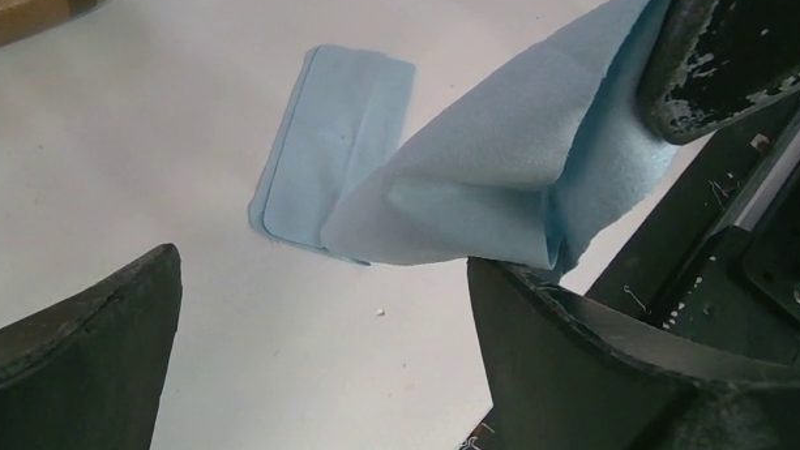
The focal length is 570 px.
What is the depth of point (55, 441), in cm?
8.2
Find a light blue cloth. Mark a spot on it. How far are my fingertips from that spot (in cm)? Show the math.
Where the fingertips would meet: at (324, 259), depth ≈ 14.9 cm
Light blue cloth: at (537, 159), depth ≈ 10.1 cm
Ahead = object depth − fingertip depth = 10.1 − 14.9 = -4.8 cm
Right of the fingertips ≈ 3.9 cm
Down from the fingertips ≈ -2.3 cm
Total distance = √(ahead² + right² + down²) = √((-4.8)² + 3.9² + (-2.3)²) = 6.6 cm
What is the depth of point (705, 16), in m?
0.07
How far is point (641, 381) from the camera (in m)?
0.07
